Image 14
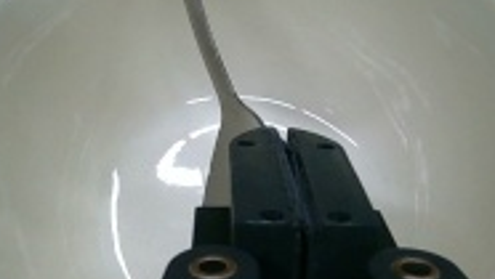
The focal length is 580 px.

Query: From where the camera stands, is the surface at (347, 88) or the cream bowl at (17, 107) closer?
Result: cream bowl at (17, 107)
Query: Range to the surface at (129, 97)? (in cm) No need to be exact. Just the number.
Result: 15
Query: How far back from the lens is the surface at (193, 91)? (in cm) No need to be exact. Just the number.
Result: 16
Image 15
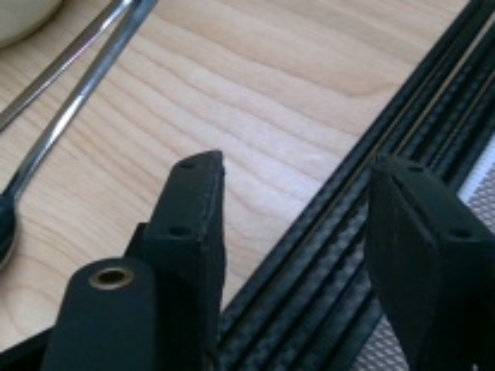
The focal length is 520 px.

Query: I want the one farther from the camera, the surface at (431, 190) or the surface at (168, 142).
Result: surface at (168, 142)
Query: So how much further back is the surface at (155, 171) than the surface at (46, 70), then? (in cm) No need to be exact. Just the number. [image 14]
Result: 3
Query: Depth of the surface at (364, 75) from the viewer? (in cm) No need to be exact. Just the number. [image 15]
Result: 18
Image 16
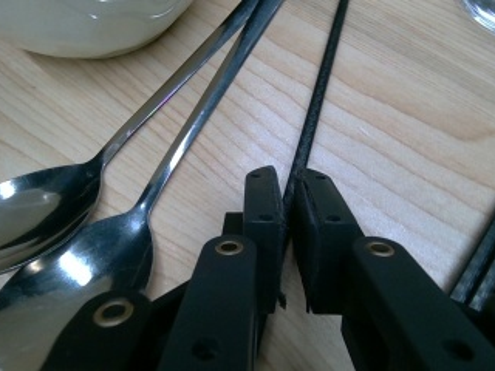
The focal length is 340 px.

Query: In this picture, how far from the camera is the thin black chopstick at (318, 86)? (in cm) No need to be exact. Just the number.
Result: 13
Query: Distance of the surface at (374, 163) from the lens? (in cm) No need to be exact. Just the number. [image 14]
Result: 16
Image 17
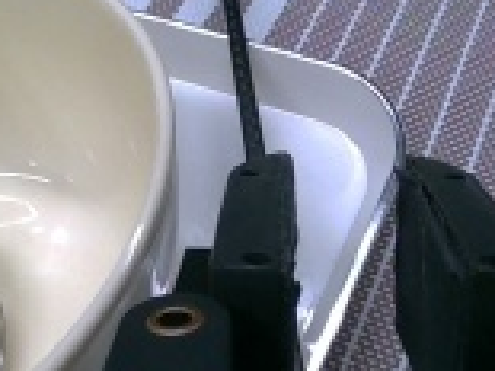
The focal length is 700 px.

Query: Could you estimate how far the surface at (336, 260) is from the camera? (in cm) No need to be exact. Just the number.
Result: 18
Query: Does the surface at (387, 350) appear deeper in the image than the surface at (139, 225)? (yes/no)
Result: Yes.
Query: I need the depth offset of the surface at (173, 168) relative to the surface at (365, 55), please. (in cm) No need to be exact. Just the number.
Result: -11
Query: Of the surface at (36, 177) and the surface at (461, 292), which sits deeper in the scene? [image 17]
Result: surface at (36, 177)
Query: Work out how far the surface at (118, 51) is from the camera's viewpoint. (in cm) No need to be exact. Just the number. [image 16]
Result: 14
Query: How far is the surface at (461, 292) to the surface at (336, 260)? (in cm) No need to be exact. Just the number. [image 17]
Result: 10
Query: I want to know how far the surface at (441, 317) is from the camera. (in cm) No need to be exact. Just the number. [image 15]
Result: 8
